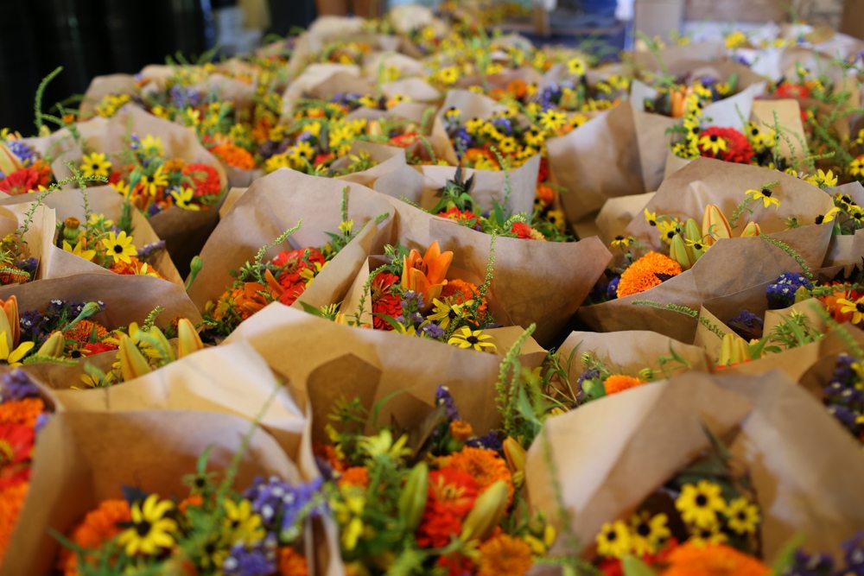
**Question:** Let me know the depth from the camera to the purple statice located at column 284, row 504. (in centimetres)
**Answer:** 88.8 cm

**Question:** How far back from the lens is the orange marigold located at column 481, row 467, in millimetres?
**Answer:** 1012 mm

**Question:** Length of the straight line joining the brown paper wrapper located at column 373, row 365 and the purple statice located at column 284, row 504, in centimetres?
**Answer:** 19.1 cm

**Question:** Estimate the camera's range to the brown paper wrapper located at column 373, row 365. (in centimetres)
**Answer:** 103.6 cm

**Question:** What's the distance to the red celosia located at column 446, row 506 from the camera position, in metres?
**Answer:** 0.933 m

